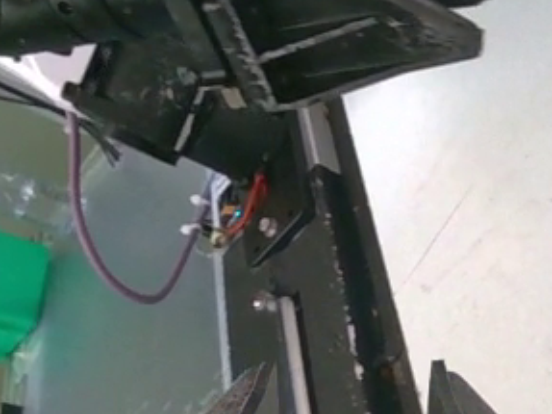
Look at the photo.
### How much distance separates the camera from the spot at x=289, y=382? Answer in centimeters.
51.2 centimeters

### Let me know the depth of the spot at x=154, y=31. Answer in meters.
0.330 meters

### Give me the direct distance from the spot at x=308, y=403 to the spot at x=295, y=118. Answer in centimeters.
22.4 centimeters

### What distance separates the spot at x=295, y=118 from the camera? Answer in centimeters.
62.2 centimeters

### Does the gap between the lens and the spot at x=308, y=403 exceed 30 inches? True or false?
False

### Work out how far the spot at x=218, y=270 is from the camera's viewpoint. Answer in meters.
0.648 meters

